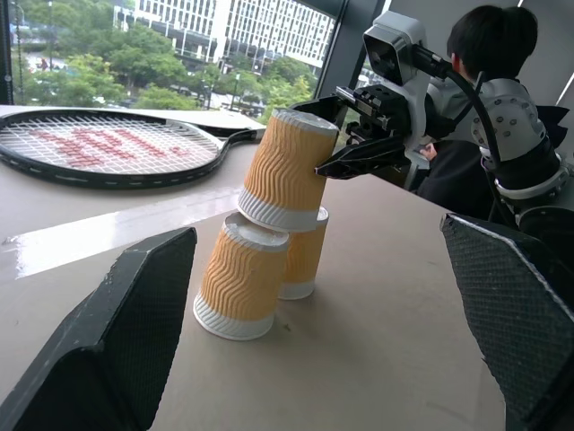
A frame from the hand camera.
Estimate the distance from the camera to the tilted top cup. [m] No need to be exact.
=> 0.26
